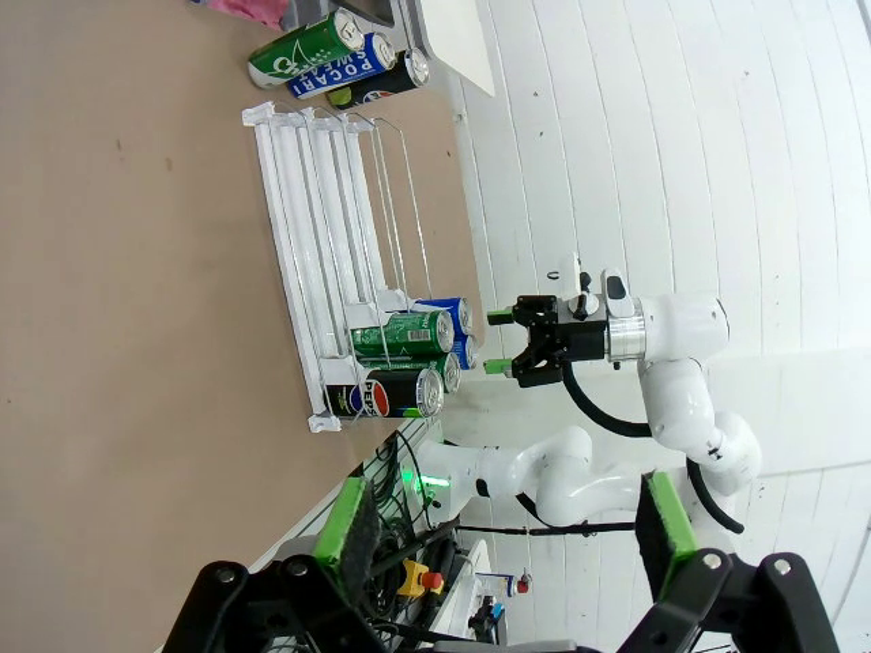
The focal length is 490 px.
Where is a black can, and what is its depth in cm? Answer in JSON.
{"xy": [395, 393], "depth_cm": 53.1}
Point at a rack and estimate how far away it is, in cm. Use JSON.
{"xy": [309, 148], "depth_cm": 57.3}
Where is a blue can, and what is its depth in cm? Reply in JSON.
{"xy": [376, 57], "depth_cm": 53.3}
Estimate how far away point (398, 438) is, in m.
1.024
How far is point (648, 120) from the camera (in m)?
1.662
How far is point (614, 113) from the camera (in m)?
1.708
